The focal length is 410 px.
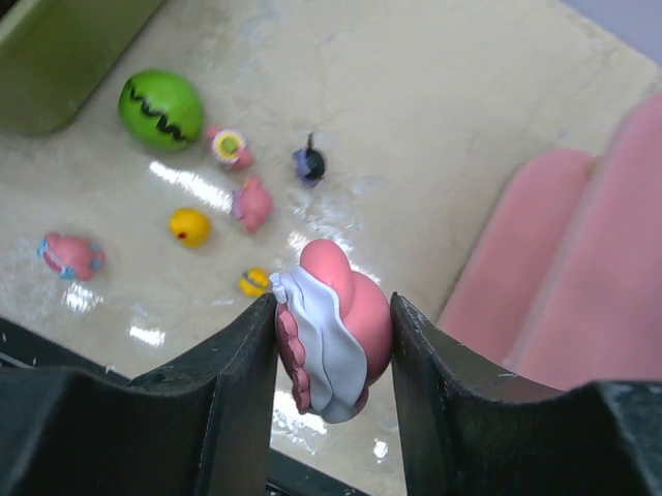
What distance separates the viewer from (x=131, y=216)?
0.45 metres

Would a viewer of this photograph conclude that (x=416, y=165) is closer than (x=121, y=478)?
No

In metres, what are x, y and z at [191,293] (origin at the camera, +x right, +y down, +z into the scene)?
(-0.165, 0.044, 0.455)

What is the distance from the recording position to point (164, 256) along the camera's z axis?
17.87 inches

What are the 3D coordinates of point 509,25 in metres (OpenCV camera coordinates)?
(0.233, -0.314, 0.552)

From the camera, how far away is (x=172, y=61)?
474 mm

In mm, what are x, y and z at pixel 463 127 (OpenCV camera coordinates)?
(162, -165, 526)

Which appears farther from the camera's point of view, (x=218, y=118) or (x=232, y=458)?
(x=218, y=118)

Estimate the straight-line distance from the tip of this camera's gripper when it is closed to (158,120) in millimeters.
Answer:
335

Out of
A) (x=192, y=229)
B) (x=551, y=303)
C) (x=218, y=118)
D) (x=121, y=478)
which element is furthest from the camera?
(x=218, y=118)

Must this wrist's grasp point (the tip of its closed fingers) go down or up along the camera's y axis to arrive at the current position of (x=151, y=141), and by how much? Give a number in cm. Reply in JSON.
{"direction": "up", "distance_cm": 13.2}

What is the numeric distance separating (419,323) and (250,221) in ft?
1.10

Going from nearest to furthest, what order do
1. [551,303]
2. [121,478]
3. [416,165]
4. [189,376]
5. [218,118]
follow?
[121,478] → [189,376] → [551,303] → [218,118] → [416,165]

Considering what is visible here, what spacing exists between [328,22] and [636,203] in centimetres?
40.2

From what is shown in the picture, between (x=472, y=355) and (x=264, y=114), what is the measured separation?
1.495ft

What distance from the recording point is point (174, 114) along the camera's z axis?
0.40 meters

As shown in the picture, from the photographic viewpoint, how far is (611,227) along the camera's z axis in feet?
1.06

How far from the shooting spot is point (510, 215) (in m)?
0.49

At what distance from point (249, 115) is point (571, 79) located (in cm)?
44.3

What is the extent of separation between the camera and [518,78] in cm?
54.6

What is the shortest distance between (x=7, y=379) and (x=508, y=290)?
50.7 centimetres

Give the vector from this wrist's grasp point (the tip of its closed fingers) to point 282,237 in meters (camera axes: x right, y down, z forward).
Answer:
(-0.065, -0.038, 0.328)

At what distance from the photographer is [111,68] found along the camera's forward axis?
0.46 m

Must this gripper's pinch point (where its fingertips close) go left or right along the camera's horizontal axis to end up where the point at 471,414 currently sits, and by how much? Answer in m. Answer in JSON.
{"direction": "right", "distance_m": 0.020}

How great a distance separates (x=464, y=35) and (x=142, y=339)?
0.55 metres

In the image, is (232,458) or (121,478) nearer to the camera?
(121,478)

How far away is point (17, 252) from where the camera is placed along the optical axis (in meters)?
0.43
